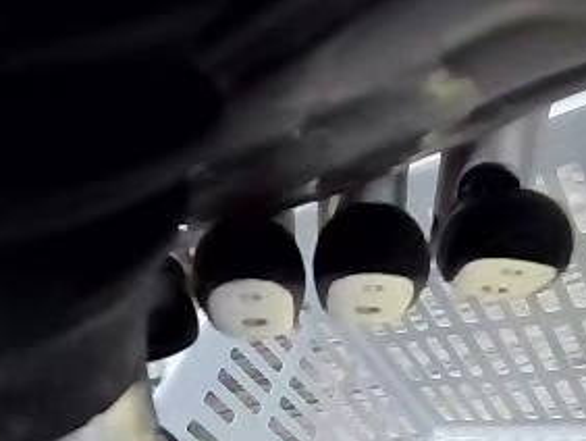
[request] Find the depth of point column 161, row 290.
1. 8 cm 2. 11 cm
[reply] 2. 11 cm
[request] Which is the more distant of point column 345, row 296 and point column 117, row 402?
1. point column 117, row 402 2. point column 345, row 296
[reply] 2. point column 345, row 296
[request] Depth estimate for point column 503, row 398, please.
1. 11 cm 2. 33 cm 3. 16 cm 4. 23 cm
[reply] 2. 33 cm
[request] Say the depth of point column 530, row 223.
1. 5 cm 2. 11 cm 3. 4 cm 4. 8 cm
[reply] 2. 11 cm
[request] Need the closer of point column 52, row 385 and point column 520, row 292 to the camera.
1. point column 520, row 292 2. point column 52, row 385
[reply] 2. point column 52, row 385
[request] how far is point column 530, row 223 from point column 52, row 385 in real life
1. 1 cm 2. 8 cm 3. 2 cm 4. 4 cm
[reply] 2. 8 cm
